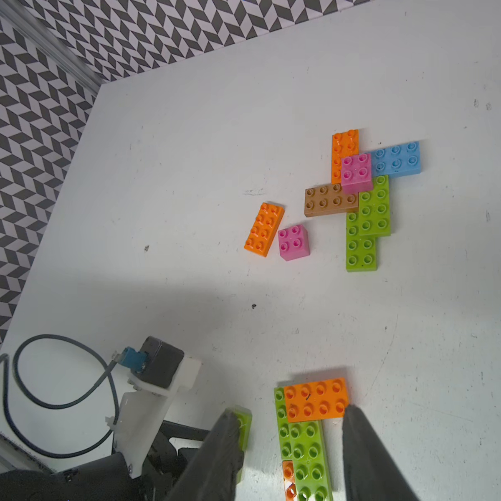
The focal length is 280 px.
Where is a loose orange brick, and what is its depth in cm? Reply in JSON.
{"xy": [263, 228], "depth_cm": 34.5}
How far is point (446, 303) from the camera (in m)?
0.256
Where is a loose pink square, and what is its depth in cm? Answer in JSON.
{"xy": [293, 241], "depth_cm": 31.2}
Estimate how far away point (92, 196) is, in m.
0.525
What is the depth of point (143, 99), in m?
0.556
